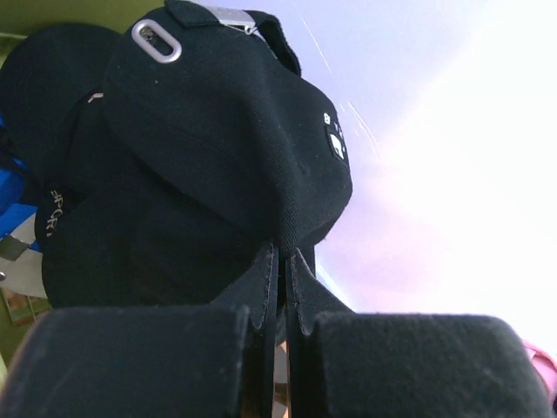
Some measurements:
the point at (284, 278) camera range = 10.8 cm
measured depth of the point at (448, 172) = 46.2 cm
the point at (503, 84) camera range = 36.5 cm
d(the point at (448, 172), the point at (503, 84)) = 12.9 cm
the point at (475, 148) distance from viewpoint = 42.4 cm
